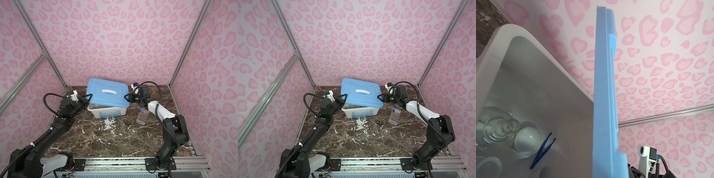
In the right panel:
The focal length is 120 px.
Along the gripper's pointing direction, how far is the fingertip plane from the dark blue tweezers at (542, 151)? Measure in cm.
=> The dark blue tweezers at (542, 151): 20.1 cm.
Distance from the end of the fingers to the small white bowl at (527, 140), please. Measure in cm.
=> About 31.3 cm.
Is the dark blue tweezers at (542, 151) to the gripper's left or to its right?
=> Going by the photo, left.
